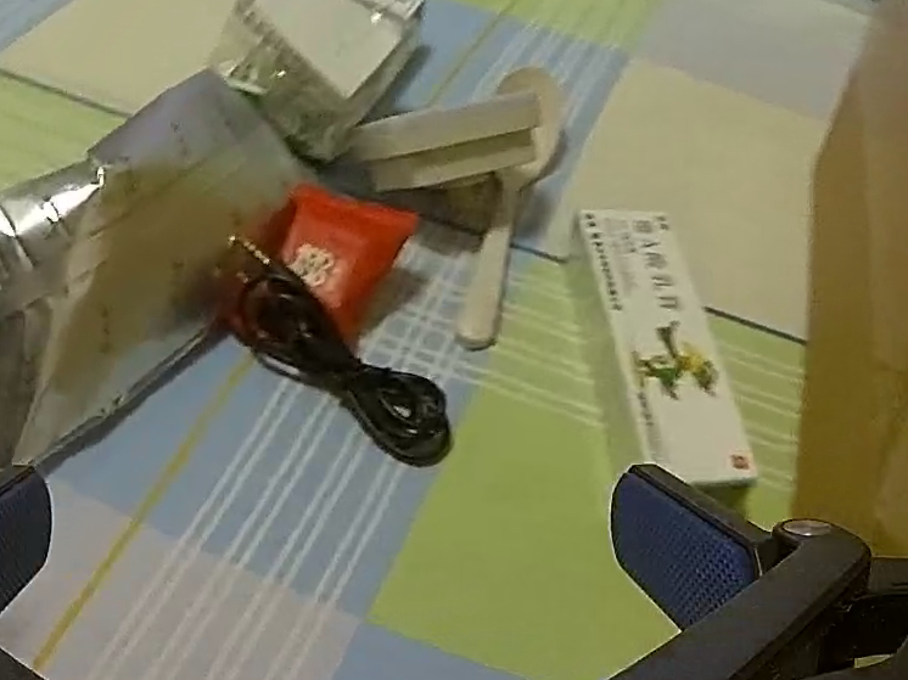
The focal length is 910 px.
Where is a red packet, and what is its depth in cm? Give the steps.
Location: (338, 253)
Edge pixels: (286, 220), (386, 278)
Apparent size = sqrt((386 - 286)**2 + (278 - 220)**2) = 116 px
Physical size ~ 4.2 cm
Distance from the camera = focal length * physical size / apparent size = 910 * 4.2 / 116 = 32.9 cm
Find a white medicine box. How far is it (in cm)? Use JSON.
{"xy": [673, 350], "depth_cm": 29.2}
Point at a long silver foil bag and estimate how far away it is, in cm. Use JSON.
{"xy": [71, 290], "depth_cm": 27.7}
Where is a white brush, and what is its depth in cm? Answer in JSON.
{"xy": [448, 144], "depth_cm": 33.4}
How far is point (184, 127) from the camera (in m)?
0.321
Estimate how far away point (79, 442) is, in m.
0.289
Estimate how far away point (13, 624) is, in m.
0.239
